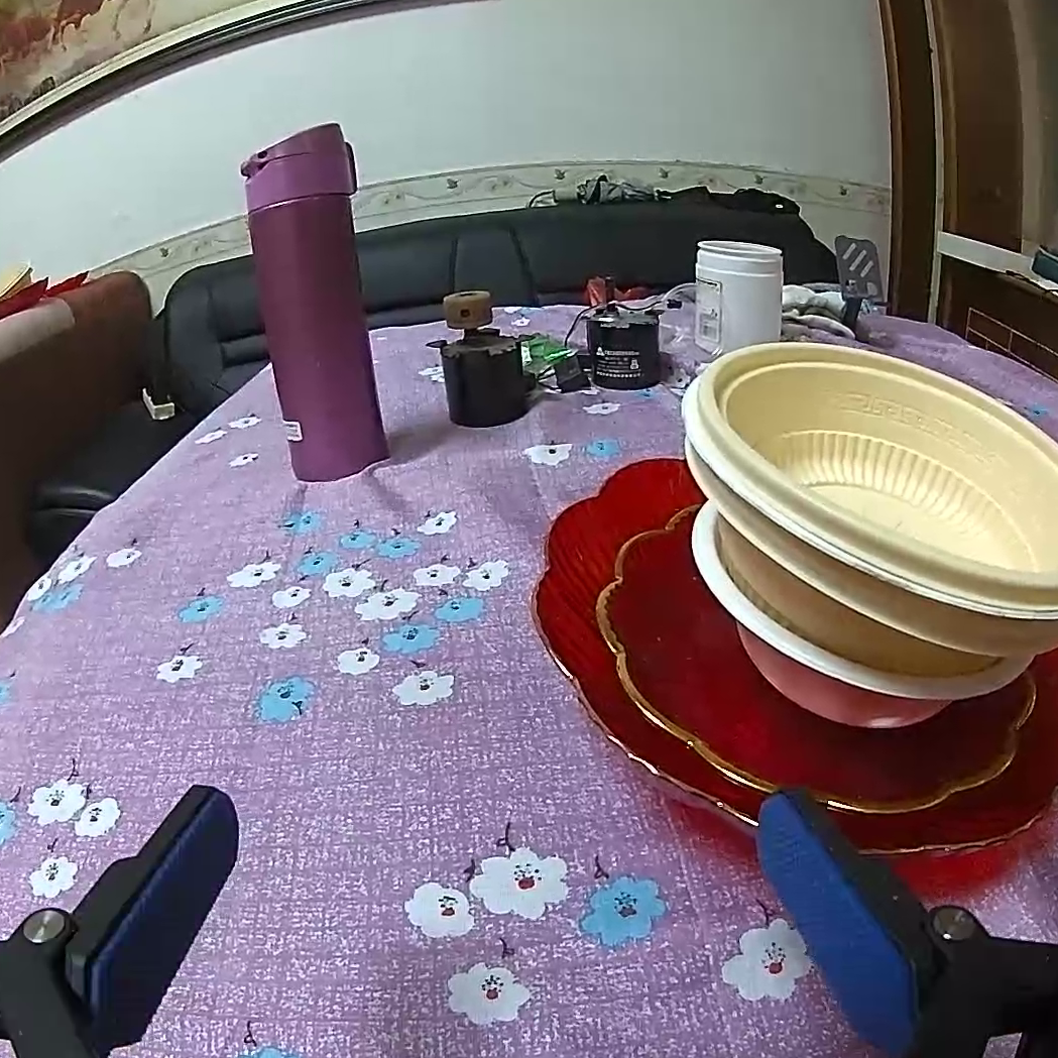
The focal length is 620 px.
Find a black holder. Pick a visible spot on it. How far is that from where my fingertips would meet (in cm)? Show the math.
Where the fingertips would meet: at (497, 769), depth ≈ 13.1 cm
Black holder: at (486, 378), depth ≈ 40.7 cm
Ahead = object depth - fingertip depth = 40.7 - 13.1 = 27.6 cm
Right of the fingertips ≈ -0.8 cm
Down from the fingertips ≈ -19.3 cm
Straight-line distance = sqrt(ahead^2 + right^2 + down^2) = sqrt(27.6^2 + (-0.8)^2 + (-19.3)^2) = 33.7 cm
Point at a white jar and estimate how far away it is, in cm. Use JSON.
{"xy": [738, 298], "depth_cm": 48.0}
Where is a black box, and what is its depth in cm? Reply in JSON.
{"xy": [622, 353], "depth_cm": 45.1}
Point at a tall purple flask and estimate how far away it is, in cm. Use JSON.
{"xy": [315, 303], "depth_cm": 31.9}
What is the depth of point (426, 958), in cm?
14.5
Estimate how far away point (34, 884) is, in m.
0.157
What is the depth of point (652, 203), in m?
1.354
